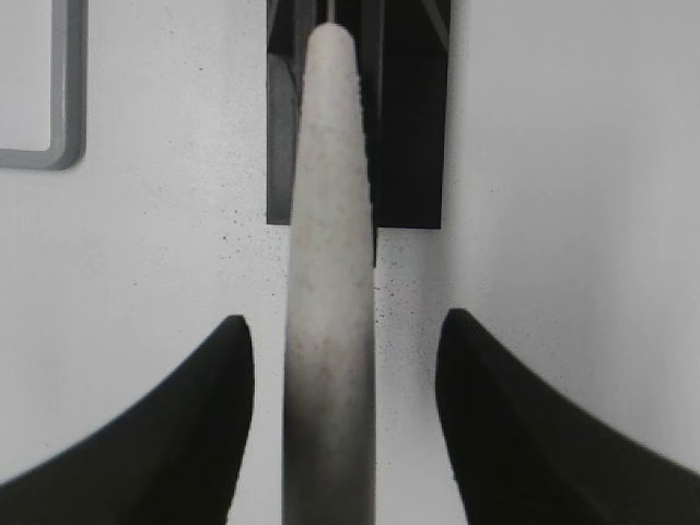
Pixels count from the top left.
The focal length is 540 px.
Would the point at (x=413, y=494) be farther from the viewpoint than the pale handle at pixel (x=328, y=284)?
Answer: yes
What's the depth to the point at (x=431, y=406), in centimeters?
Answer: approx. 25.3 centimeters
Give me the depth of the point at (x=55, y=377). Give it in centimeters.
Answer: approx. 25.8 centimeters
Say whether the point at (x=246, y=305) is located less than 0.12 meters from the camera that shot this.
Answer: no
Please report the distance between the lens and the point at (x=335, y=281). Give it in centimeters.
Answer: approx. 10.0 centimeters
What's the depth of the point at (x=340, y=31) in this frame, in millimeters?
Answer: approx. 104 millimeters
